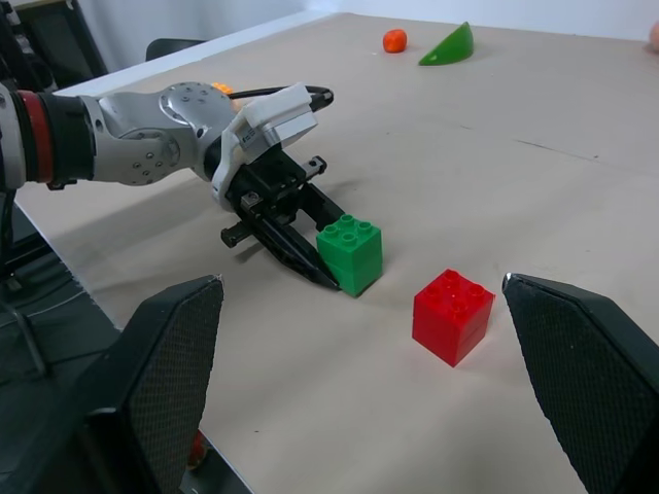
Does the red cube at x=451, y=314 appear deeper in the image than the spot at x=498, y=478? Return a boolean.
true
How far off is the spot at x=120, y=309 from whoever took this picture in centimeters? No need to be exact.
28 cm
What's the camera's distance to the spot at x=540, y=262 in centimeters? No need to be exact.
27 cm
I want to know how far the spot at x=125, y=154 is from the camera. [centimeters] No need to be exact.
28 cm
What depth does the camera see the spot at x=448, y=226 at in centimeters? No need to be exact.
31 cm
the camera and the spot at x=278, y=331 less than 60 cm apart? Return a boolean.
true
